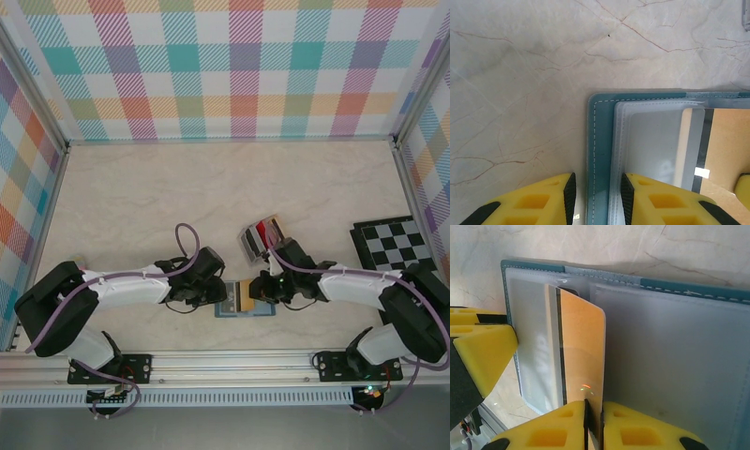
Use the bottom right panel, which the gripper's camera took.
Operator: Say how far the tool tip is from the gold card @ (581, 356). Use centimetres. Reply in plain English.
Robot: The gap from the gripper tips to the gold card @ (581, 356) is around 2.4 cm.
